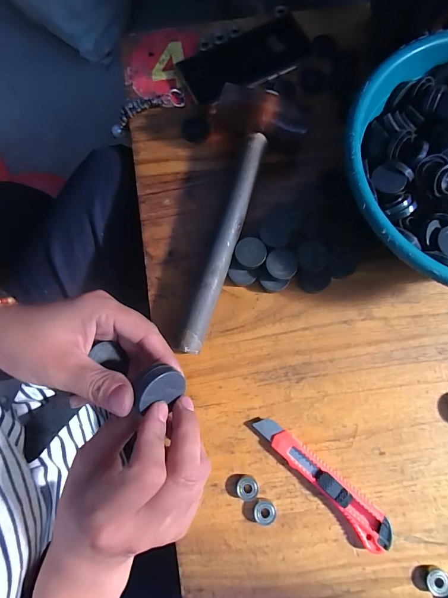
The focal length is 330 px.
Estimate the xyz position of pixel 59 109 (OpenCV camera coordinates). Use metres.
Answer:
(-0.524, -0.603, 1.056)

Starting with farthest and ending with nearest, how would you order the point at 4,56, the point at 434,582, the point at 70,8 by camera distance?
1. the point at 4,56
2. the point at 70,8
3. the point at 434,582

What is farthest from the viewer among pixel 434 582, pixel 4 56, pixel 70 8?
pixel 4 56

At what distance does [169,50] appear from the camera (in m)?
0.434

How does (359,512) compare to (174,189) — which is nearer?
(359,512)

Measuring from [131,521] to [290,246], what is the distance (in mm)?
271

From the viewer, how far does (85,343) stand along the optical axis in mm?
216

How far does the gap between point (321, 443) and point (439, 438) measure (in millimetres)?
119

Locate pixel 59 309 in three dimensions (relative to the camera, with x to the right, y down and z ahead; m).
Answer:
(-0.106, 0.007, 0.213)

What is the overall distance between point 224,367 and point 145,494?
18.9 centimetres

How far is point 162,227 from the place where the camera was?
38.2 centimetres

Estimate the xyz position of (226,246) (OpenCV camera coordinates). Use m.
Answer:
(0.003, -0.054, 0.344)

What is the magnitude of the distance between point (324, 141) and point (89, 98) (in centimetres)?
93.7

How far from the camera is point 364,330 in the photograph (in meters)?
0.356

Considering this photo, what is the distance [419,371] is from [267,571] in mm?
245

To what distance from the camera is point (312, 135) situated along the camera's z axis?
15.56 inches

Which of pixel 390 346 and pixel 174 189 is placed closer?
pixel 390 346

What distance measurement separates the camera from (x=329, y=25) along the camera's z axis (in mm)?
427

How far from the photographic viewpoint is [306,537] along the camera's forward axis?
1.046ft

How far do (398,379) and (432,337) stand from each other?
0.196ft

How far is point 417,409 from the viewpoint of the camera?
1.118 feet

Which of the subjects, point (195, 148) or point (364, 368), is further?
point (195, 148)

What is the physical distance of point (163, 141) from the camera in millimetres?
406
